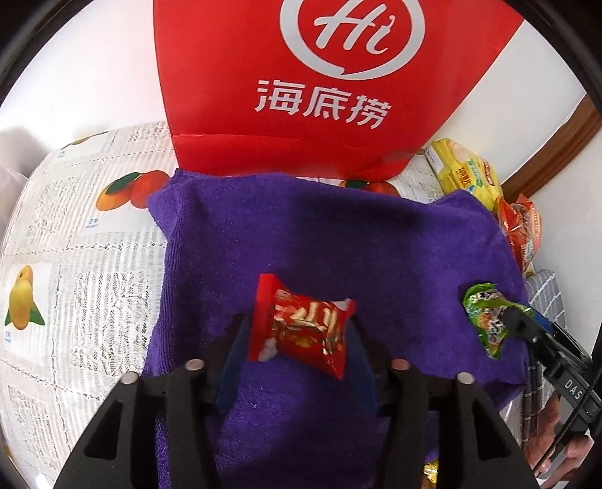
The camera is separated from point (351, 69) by 10.4 cm.
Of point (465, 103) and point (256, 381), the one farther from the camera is point (465, 103).
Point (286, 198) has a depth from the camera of 16.1 cm.
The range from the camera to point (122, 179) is 17.3 cm.
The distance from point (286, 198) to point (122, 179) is 17.3 cm.
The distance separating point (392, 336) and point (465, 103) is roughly 35.2 cm.
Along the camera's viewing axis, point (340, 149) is 17.7 cm out.
